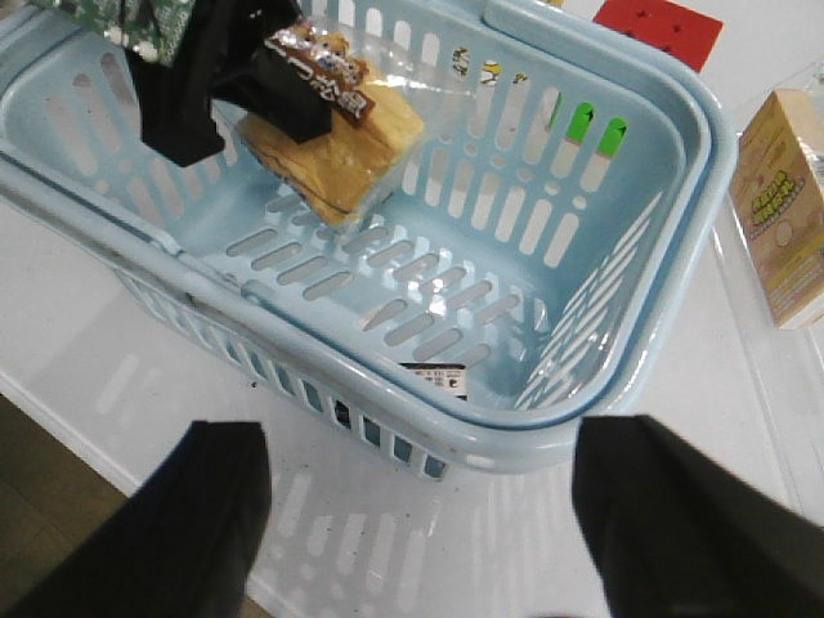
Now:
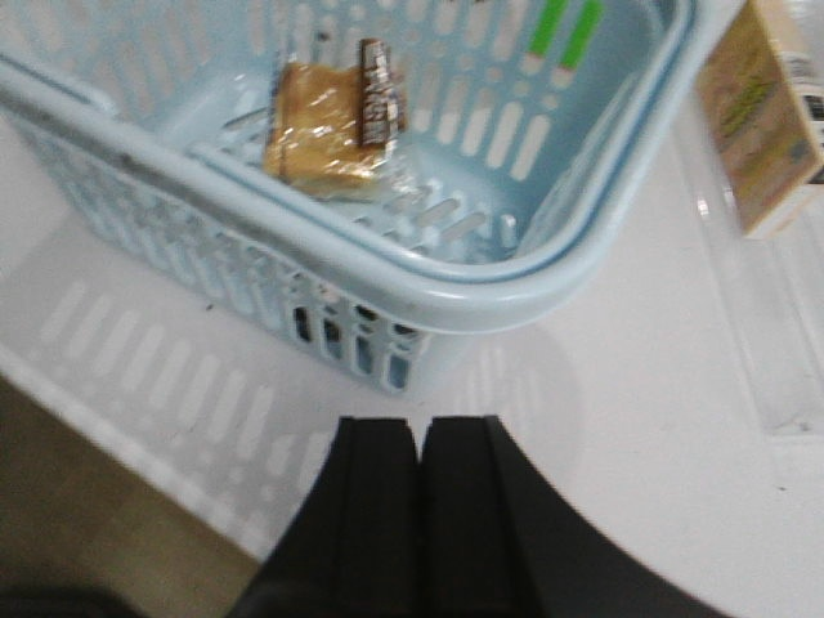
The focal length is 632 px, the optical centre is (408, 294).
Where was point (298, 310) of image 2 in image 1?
[339, 403]
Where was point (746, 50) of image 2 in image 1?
[772, 144]
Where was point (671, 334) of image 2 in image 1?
[698, 423]
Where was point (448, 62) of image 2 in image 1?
[485, 160]
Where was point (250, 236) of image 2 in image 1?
[302, 370]
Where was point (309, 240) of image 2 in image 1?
[357, 381]
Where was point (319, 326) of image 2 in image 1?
[360, 421]
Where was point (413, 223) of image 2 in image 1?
[447, 305]
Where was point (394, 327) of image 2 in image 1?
hidden
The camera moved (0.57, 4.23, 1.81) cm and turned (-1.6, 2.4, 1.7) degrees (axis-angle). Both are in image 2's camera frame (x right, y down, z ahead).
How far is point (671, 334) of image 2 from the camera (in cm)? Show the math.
In image 1: (698, 423)
Lens distortion: small
Without the rotation = (698, 423) rotated by (1.6, -2.4, -1.7) degrees = (669, 395)
Parallax in y = 395 - 334 = 61 px
Pixels from centre = 395 - 294 = 101 px
Depth = (focal length · move down - pixels from centre · move ahead) / parallax = (632 · 4.23 - 101 · 1.81) / 61 = (2673.36 - 182.81) / 61 = 2490.55 / 61 = 40.8 cm
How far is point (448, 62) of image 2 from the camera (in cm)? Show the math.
In image 1: (485, 160)
Lens distortion: small
Without the rotation = (485, 160) rotated by (1.6, -2.4, -1.7) degrees = (454, 140)
Parallax in y = 140 - 62 = 78 px
Pixels from centre = 140 - 294 = -154 px
Depth = (focal length · move down - pixels from centre · move ahead) / parallax = (632 · 4.23 - (-154) · 1.81) / 78 = (2673.36 - (-278.74)) / 78 = 2952.1 / 78 = 37.8 cm
